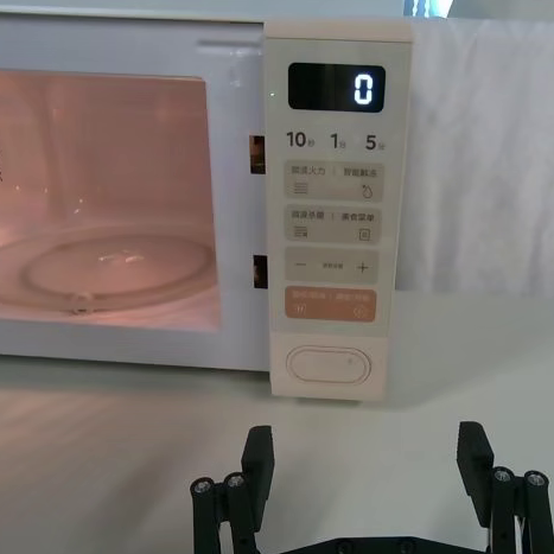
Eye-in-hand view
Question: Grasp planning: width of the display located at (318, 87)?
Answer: 0.9 in

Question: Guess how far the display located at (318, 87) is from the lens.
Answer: 10.0 in

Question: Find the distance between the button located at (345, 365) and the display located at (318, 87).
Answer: 7.0 in

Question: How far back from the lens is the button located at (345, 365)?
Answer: 12.7 in

